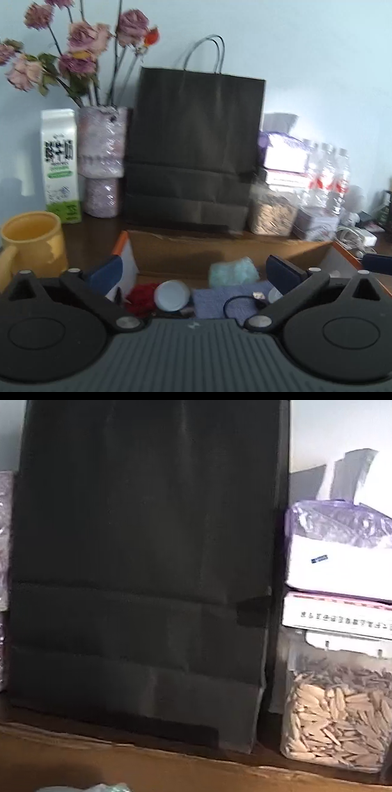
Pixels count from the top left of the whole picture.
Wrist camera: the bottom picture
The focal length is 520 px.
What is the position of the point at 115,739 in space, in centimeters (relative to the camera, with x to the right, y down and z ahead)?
(-7.3, 12.9, 45.2)

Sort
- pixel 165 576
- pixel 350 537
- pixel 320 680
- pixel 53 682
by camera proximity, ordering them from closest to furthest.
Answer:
pixel 350 537, pixel 320 680, pixel 165 576, pixel 53 682

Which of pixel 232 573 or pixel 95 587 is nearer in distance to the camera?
pixel 232 573

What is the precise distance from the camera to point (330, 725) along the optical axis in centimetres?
42.1

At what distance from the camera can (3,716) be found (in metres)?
0.480

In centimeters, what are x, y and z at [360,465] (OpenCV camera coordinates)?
(13.0, -10.6, 38.9)

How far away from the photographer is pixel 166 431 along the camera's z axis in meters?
0.444

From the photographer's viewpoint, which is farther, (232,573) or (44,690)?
(44,690)

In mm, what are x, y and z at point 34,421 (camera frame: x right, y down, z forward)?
(-152, -177, 473)

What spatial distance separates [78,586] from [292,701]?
8.77 inches

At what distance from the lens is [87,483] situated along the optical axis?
18.48 inches

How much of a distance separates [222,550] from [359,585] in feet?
0.387

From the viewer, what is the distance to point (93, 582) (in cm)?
47.7

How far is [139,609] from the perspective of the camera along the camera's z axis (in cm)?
46.7

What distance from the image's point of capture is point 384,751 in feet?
1.353

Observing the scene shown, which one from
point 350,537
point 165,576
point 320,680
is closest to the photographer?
point 350,537

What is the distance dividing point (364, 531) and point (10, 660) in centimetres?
39.0

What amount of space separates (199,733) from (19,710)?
0.619 ft

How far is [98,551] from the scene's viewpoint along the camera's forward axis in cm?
47.3

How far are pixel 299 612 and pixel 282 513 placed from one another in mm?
94

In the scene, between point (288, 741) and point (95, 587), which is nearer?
point (288, 741)

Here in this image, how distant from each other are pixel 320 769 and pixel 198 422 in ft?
1.032

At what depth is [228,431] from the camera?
1.381 feet
